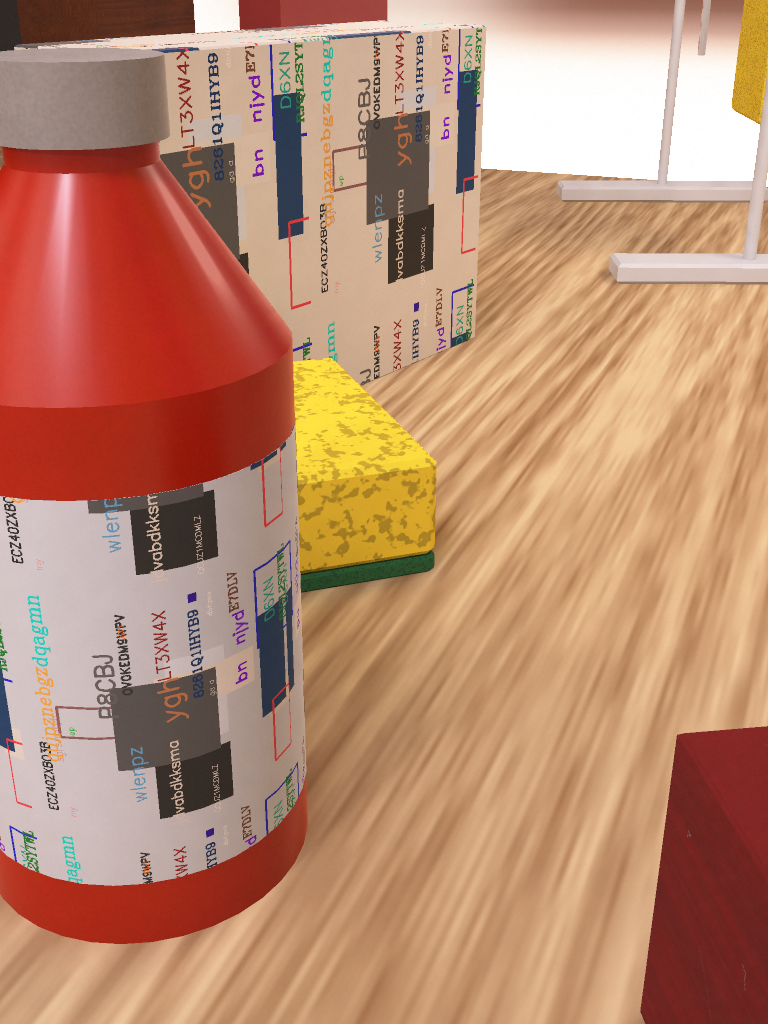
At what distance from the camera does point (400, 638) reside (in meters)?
0.335

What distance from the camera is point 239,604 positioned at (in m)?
0.212

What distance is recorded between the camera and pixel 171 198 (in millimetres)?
199

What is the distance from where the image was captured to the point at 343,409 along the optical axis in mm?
393

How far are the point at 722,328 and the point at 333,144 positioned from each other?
0.809 ft

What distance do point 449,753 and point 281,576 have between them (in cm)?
8.8

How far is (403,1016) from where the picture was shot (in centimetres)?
21.6

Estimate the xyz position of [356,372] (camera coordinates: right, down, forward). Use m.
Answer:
(-0.012, -0.062, 0.524)

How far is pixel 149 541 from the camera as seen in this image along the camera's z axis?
0.197 m

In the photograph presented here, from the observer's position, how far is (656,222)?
2.797 ft

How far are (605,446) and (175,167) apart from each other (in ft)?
0.634

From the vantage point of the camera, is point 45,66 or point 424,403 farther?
point 424,403

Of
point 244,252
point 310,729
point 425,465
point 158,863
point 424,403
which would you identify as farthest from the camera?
point 424,403

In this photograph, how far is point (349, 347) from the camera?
1.689 ft

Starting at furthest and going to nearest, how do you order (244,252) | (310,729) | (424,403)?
(424,403) > (244,252) > (310,729)

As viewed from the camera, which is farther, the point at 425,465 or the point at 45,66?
the point at 425,465

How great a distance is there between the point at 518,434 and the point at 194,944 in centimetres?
28.7

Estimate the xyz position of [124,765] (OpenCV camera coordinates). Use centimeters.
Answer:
(-4.7, 4.6, 21.4)

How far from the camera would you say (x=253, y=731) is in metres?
0.225

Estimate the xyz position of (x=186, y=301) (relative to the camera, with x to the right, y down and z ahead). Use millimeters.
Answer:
(-32, -35, 194)

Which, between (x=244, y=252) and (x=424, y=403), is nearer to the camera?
(x=244, y=252)

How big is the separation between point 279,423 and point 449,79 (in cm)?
36.0

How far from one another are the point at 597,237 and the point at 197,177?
1.470ft
